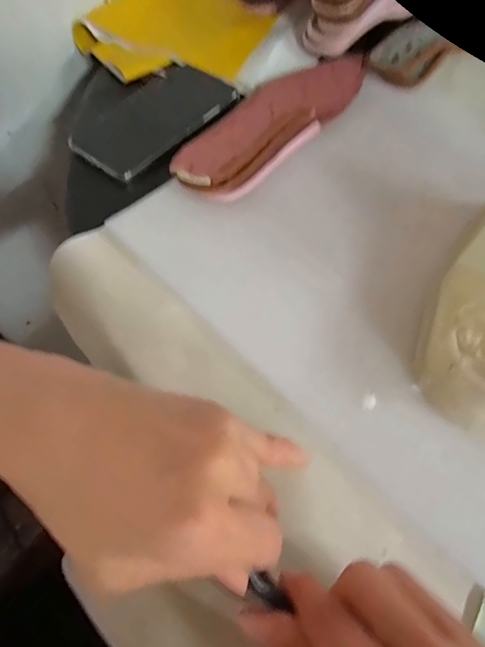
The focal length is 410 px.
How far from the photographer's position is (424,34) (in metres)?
0.445

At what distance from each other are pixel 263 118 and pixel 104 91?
18.5 centimetres

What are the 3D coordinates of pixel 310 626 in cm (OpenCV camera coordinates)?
(2.6, 11.6, 15.7)

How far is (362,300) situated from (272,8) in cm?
42.0

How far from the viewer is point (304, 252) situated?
0.329 m

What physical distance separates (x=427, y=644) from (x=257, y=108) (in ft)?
1.362

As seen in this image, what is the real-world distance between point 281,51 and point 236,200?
0.247m

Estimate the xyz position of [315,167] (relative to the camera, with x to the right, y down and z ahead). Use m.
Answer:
(0.065, -0.137, 0.361)

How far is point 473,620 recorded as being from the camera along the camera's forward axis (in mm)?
217

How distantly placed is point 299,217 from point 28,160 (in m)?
0.390

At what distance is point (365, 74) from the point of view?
0.436 m

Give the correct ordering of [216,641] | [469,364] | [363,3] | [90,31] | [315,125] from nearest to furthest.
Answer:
[469,364], [216,641], [315,125], [363,3], [90,31]

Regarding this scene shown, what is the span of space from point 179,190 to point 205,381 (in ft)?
0.547

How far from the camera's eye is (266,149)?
36.1 cm

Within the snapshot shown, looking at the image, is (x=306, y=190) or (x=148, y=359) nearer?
(x=148, y=359)

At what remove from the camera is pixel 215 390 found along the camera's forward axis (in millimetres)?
273

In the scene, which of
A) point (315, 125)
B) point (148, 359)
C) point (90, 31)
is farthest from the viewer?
point (90, 31)

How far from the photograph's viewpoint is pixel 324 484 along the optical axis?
0.858 ft

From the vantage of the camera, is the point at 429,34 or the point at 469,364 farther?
the point at 429,34

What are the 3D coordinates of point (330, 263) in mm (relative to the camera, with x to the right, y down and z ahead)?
(70, -48, 327)

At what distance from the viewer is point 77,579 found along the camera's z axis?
1.049 ft

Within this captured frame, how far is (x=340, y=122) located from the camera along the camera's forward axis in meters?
0.387

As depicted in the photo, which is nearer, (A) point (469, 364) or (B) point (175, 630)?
(A) point (469, 364)
